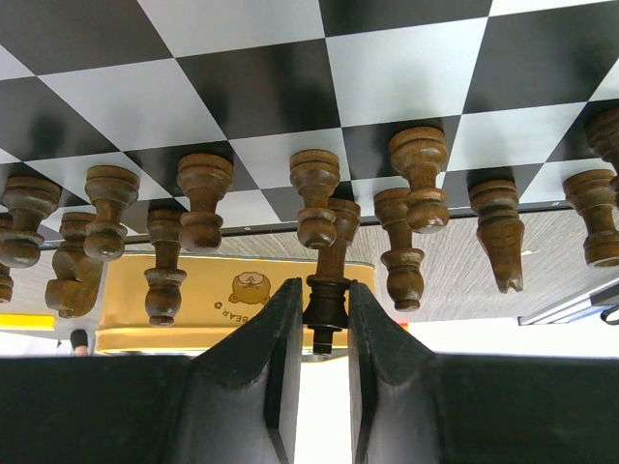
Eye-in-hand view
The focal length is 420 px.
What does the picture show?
A dark gripper reaches for a brown wooden chess piece at the edge of a black and white chessboard.
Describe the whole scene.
Brown wooden chess pieces stand along the edge of a black and white board, seen from above. A dark two-fingered gripper is at one of the pieces. Beside the board is a yellow-orange case with a cartoon animal face on it.
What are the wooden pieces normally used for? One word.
Chess
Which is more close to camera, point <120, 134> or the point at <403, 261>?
Point <120, 134>.
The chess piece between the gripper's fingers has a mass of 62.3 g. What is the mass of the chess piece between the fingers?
Its mass is 62.3 g.
